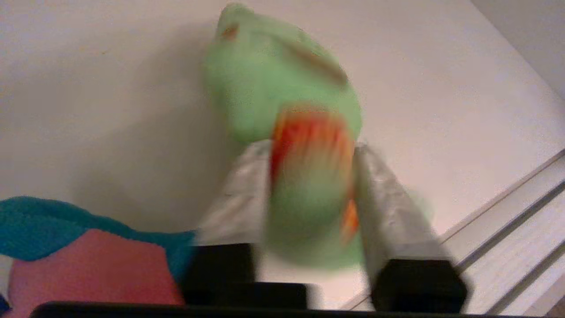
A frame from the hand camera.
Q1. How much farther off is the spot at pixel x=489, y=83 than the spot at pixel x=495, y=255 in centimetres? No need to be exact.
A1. 9 centimetres

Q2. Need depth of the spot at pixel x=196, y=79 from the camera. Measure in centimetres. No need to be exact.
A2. 26 centimetres

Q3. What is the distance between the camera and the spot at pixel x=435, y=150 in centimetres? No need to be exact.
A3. 31 centimetres

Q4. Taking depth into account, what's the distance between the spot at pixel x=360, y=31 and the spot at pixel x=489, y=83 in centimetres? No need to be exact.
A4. 18 centimetres

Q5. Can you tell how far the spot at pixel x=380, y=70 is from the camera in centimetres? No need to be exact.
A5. 33 centimetres

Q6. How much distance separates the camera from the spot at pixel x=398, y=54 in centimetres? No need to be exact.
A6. 35 centimetres

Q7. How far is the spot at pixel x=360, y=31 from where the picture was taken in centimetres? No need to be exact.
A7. 35 centimetres

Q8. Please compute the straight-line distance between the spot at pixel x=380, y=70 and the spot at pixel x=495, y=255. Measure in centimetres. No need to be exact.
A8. 22 centimetres

